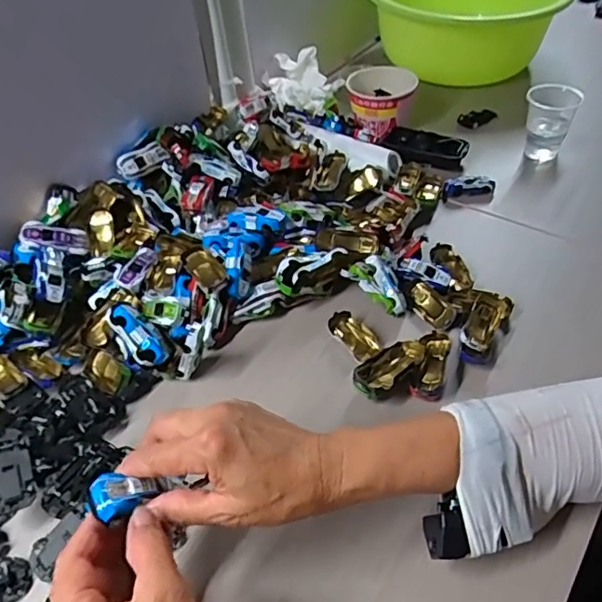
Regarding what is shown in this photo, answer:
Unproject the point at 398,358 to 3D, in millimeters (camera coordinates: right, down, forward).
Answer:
(88, 53, 463)

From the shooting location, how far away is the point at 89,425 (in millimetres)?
449

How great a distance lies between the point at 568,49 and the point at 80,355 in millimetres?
781

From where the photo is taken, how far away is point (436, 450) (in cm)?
32.2

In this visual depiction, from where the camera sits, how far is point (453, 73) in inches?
31.11

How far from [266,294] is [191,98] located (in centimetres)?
35.8

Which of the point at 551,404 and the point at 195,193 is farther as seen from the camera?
the point at 195,193

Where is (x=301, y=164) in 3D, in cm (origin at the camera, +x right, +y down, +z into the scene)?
(0.3, -16.6, 67.1)

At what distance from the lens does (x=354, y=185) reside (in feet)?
2.141

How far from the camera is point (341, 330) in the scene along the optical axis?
510 mm

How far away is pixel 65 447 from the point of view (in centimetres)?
43.1

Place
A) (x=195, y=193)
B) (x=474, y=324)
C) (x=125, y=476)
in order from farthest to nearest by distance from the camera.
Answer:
(x=195, y=193)
(x=474, y=324)
(x=125, y=476)

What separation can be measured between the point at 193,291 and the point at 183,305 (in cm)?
1.8

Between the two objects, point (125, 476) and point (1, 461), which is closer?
point (125, 476)

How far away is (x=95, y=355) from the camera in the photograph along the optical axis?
0.512 m

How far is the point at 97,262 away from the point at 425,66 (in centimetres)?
55.3

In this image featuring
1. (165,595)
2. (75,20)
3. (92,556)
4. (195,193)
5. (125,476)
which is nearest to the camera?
(165,595)

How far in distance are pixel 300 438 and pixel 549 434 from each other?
162 mm

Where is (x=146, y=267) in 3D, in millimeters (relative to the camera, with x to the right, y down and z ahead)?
(-150, -30, 538)

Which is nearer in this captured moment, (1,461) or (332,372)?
(1,461)

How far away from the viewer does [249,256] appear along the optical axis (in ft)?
1.772

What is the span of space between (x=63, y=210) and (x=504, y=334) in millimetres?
463

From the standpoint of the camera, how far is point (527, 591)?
0.323 meters
